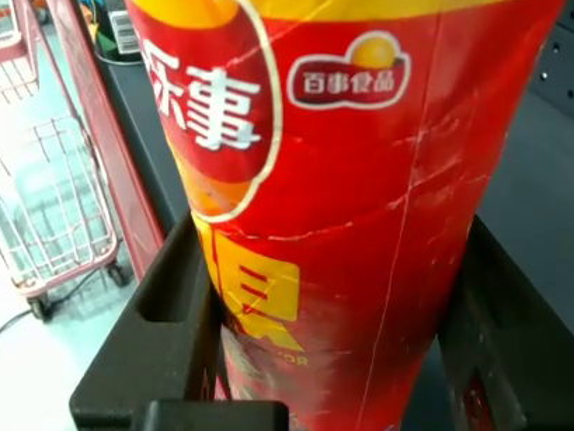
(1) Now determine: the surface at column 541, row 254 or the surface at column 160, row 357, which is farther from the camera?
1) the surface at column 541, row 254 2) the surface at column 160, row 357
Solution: 1
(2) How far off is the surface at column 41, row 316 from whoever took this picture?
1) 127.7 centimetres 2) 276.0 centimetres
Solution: 1
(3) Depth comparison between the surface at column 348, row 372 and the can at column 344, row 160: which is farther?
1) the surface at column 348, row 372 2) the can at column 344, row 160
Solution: 1
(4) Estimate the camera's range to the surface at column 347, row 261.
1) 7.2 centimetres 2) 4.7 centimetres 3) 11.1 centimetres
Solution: 1
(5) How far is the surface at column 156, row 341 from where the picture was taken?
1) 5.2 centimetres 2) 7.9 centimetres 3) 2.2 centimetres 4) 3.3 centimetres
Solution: 2
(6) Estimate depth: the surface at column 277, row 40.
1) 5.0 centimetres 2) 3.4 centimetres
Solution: 1
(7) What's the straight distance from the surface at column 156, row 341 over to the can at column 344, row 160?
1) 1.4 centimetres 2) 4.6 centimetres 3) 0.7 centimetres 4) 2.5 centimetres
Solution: 2
